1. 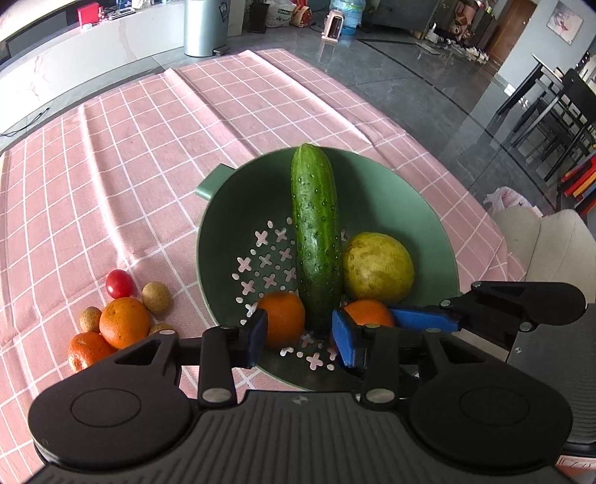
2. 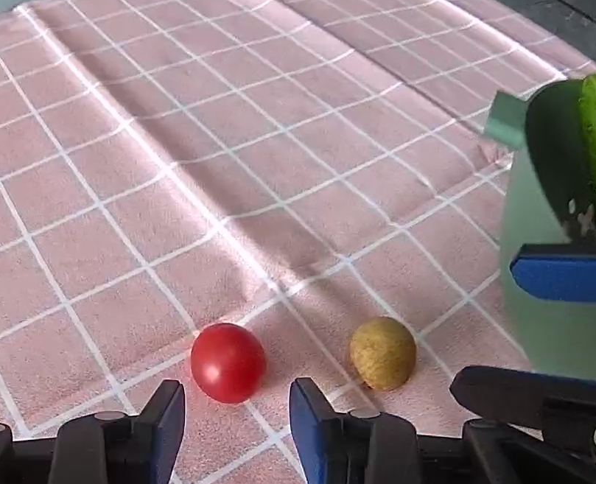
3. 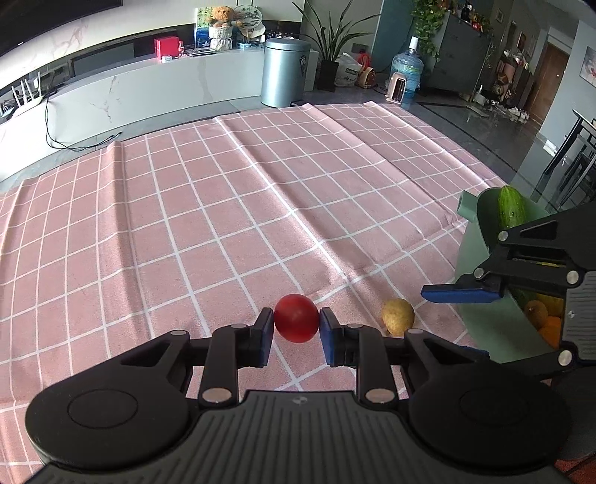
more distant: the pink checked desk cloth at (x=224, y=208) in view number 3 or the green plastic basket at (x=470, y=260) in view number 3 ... the pink checked desk cloth
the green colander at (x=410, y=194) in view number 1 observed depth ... 232 millimeters
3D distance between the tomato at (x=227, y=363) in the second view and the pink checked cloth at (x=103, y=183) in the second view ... 128 millimeters
